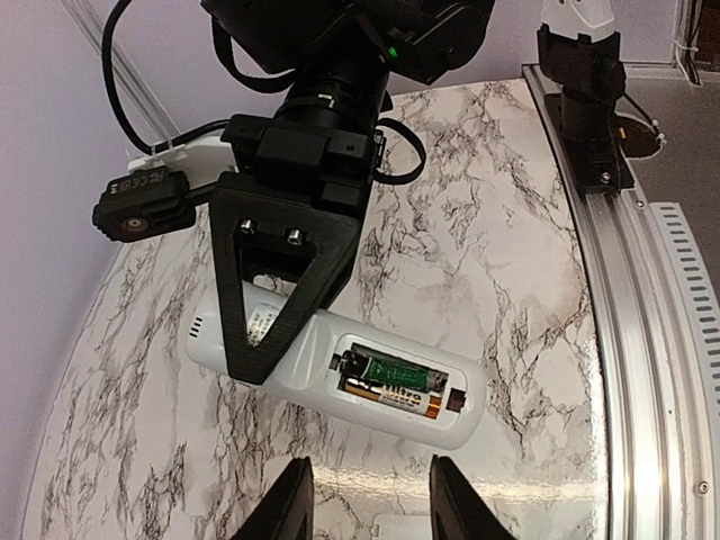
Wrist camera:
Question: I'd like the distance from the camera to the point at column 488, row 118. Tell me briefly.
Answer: About 469 millimeters from the camera.

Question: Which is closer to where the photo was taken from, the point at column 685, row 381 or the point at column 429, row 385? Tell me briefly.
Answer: The point at column 429, row 385 is closer to the camera.

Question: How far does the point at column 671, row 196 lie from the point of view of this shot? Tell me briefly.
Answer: Around 312 millimeters.

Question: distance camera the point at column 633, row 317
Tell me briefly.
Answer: Approximately 267 millimeters.

